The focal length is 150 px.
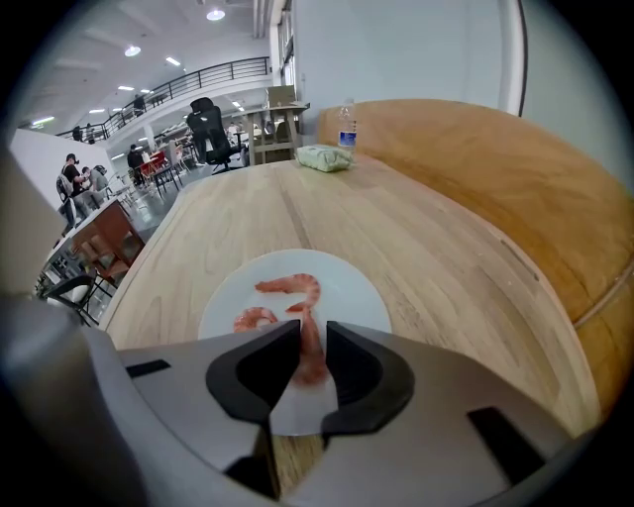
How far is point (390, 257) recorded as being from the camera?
0.568 feet

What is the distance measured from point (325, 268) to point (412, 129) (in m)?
0.61

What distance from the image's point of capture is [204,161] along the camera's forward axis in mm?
1629

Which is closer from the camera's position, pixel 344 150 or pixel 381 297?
pixel 381 297

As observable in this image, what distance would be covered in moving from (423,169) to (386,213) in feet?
1.20

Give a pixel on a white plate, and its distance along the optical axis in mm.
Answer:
[348, 287], 139 mm

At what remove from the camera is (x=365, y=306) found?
124 mm

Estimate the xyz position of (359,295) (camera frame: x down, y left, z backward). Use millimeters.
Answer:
(42, -40, -132)

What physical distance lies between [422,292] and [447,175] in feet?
1.47

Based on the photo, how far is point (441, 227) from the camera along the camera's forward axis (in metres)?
0.22

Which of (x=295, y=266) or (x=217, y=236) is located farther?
(x=217, y=236)

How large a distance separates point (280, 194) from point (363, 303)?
279 mm

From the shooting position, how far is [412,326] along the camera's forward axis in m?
0.11

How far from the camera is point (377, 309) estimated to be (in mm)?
121

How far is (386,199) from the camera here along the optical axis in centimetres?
29.1

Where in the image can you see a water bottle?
(348, 122)

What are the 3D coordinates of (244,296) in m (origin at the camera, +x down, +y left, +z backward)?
(0.045, 0.069, -0.132)

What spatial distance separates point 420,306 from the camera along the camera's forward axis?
0.412ft
